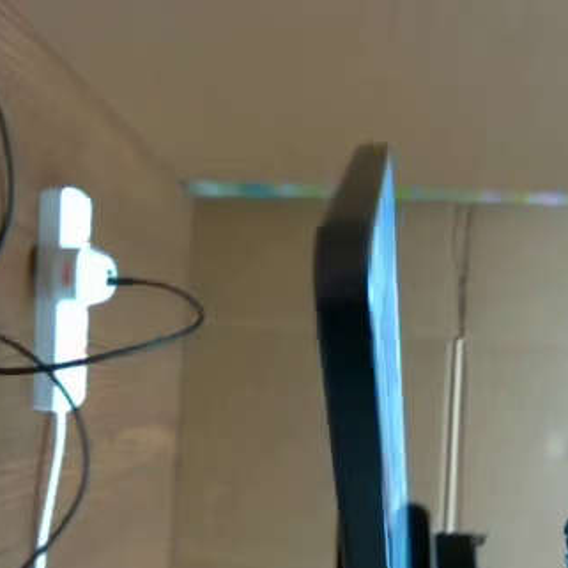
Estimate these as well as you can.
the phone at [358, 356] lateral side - Right
